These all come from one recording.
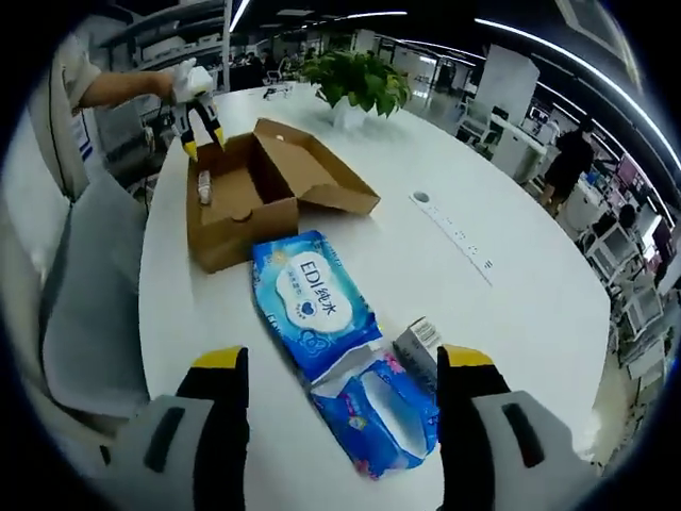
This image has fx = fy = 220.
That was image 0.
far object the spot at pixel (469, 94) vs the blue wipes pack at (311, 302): The spot at pixel (469, 94).
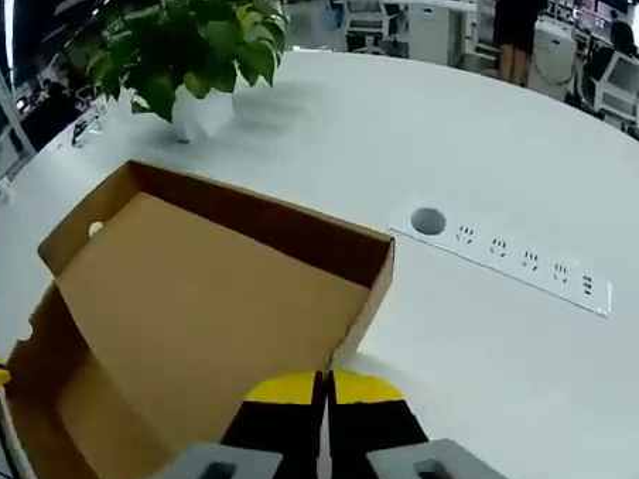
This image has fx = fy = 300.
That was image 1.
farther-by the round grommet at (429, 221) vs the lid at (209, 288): 0.134 m.
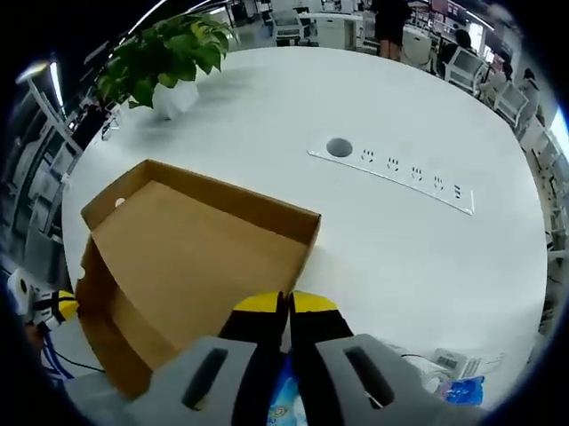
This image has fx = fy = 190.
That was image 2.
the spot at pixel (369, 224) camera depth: 0.211 m.
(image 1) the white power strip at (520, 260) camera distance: 0.271 m.
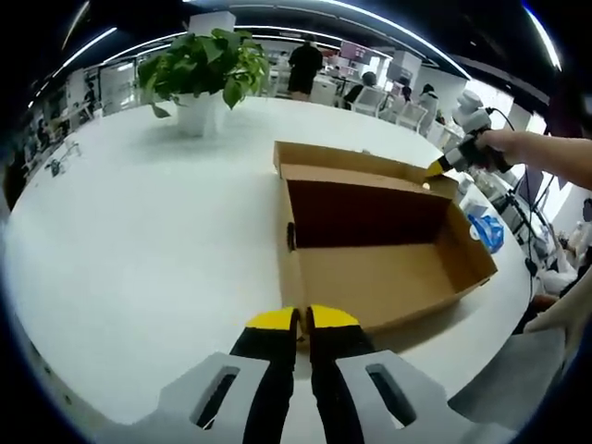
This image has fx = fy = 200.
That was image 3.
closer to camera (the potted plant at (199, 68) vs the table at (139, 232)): The table.
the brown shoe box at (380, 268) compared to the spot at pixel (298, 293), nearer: The spot at pixel (298, 293).
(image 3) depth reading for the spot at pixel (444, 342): 0.177 m.
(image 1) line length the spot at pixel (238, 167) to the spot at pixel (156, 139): 0.309 m.
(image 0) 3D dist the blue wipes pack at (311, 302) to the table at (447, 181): 0.516 m.
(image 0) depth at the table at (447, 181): 0.555 m.
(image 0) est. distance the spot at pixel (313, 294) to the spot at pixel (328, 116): 0.818 m.
